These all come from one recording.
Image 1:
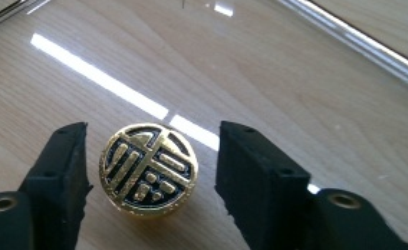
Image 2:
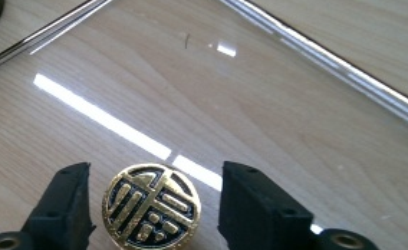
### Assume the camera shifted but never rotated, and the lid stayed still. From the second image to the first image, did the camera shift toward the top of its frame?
no

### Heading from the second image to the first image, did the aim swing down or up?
down

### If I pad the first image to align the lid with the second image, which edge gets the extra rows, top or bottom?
top

